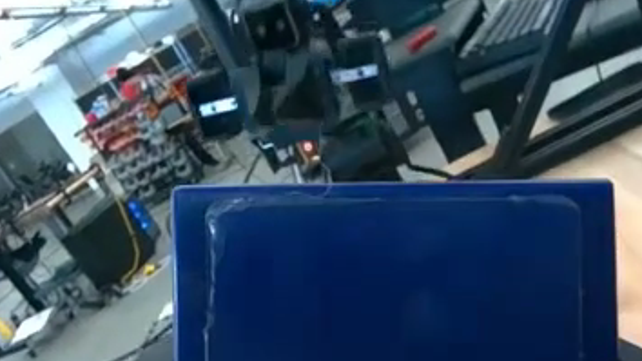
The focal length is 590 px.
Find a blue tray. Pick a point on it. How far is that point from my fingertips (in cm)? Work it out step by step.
Where the fingertips would meet: pixel (391, 342), depth ~ 11.0 cm
Blue tray: pixel (398, 307), depth ~ 7.7 cm
Ahead = object depth - fingertip depth = 7.7 - 11.0 = -3.3 cm
Right of the fingertips ~ -0.2 cm
Down from the fingertips ~ -1.0 cm
Distance = sqrt(ahead**2 + right**2 + down**2) = sqrt((-3.3)**2 + (-0.2)**2 + (-1.0)**2) = 3.5 cm
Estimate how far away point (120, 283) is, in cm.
400.3
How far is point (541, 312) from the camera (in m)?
0.079
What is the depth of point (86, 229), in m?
3.833
